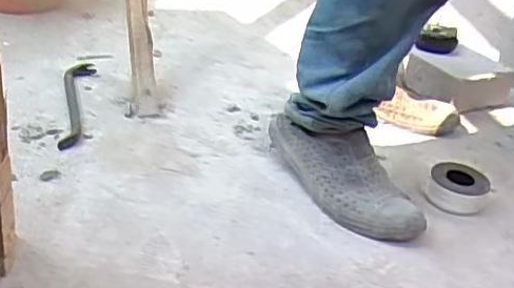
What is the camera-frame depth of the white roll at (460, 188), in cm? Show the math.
Opposite edges: (422, 187), (490, 187)
Actual size across the line of sight ≈ 10.1 cm
Size in the image = 490 − 422 = 68 px
Focal length ≈ 620 px
Depth = focal length × actual size ÷ size in the image = 620 × 10.1 ÷ 68 = 92.1 cm
